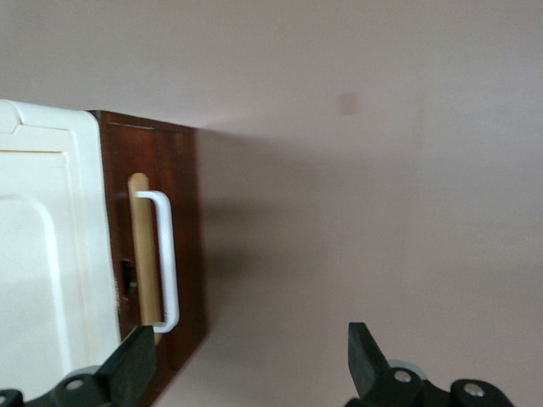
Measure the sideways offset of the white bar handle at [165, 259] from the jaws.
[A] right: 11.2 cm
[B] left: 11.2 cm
B

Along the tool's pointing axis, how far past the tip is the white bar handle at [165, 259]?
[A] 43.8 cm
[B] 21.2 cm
B

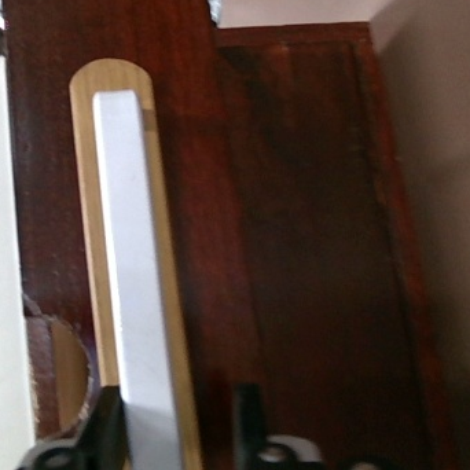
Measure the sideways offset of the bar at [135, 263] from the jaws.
Left: 0.9 cm

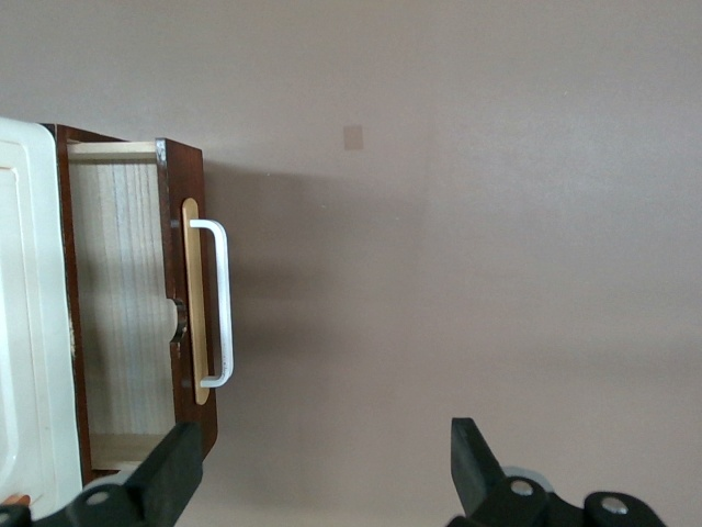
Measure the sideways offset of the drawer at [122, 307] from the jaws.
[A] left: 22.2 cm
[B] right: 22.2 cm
A

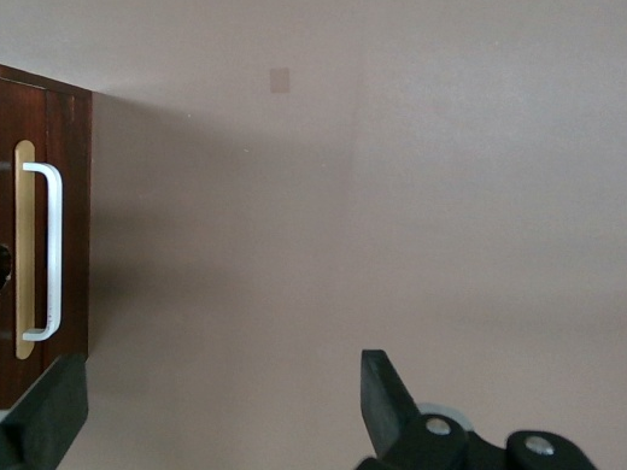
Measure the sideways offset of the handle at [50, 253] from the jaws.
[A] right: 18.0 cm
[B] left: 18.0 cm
B

